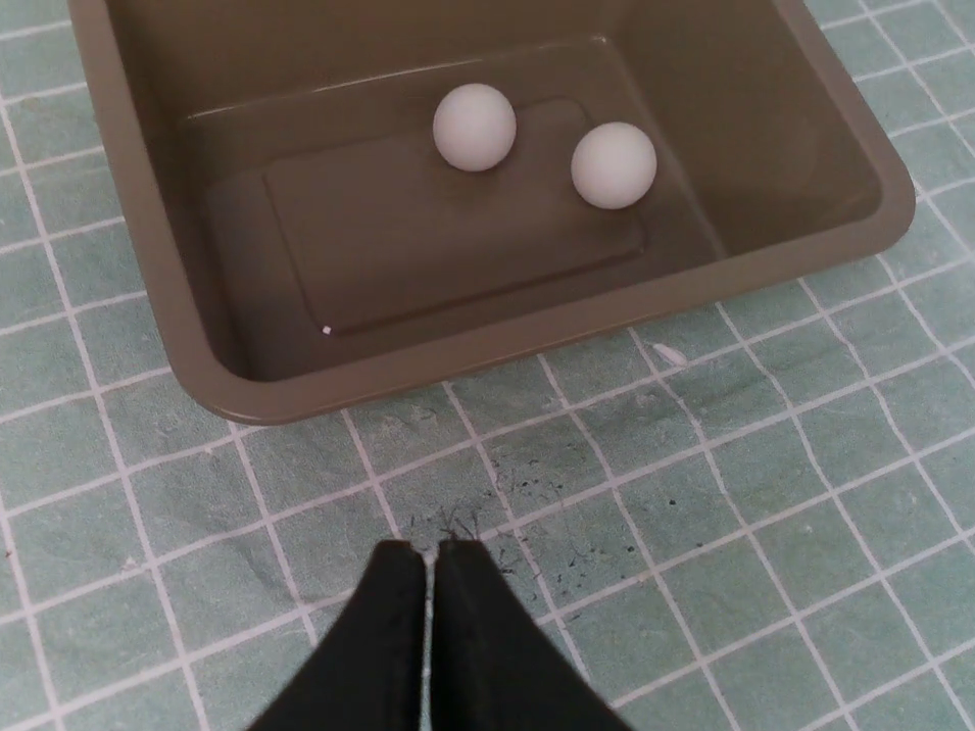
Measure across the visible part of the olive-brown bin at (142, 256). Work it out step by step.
Real span ≈ 30.6 cm
Edges: (123, 212), (914, 212)
Apparent span = 914 - 123 = 791 px
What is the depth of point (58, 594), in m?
0.353
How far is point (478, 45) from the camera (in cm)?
48.0
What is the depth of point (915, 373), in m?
0.447
